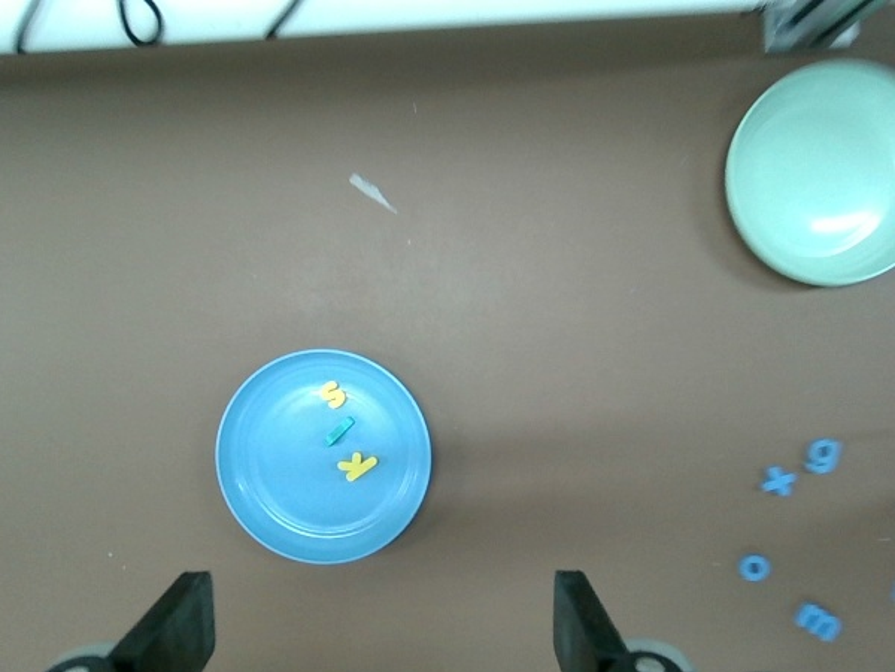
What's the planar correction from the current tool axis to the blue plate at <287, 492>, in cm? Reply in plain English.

The in-plane displacement from the gripper axis to the blue plate at <287, 492> amounts to 11.8 cm left and 9.1 cm down.

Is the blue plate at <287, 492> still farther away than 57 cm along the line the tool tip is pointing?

No

